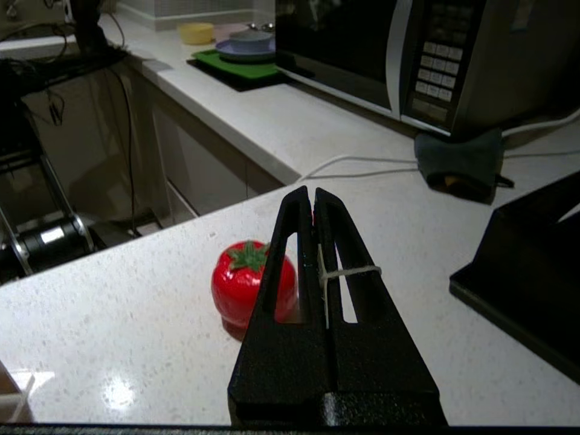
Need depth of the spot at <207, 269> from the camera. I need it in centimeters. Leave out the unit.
42.0

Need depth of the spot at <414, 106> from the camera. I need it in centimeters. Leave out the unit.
64.9

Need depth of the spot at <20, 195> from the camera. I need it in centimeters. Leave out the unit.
144.2

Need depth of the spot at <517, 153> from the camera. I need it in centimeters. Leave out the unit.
65.2

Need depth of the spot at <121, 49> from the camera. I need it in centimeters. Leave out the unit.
119.1

